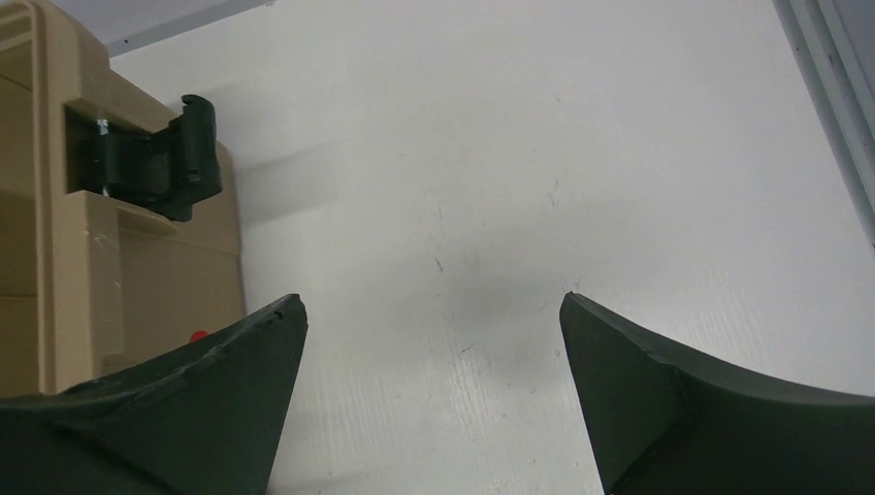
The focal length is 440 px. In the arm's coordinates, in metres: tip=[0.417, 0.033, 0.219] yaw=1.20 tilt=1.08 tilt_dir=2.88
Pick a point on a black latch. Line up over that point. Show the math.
Black latch: at (153, 170)
Spot straight below the gripper: (487, 318)
Error right in the image ≈ -0.182 m
Error up in the image ≈ 0.083 m
Image right, in the arm's axes = (cos(yaw), sin(yaw)) = (cos(1.20), sin(1.20)) = (0.362, 0.932)
Image up, in the arm's axes = (-sin(yaw), cos(yaw)) = (-0.932, 0.362)
Move = error right · image right + error up · image up = -0.182 · (0.362, 0.932) + 0.083 · (-0.932, 0.362) = (-0.143, -0.140) m
New position = tip + move = (0.417, 0.033) + (-0.143, -0.140) = (0.274, -0.107) m
Distance to move = √((-0.143)² + (-0.140)²) = 0.200 m
Lined up to begin with (within 0.02 m)? 0.200 ≥ 0.02, so no
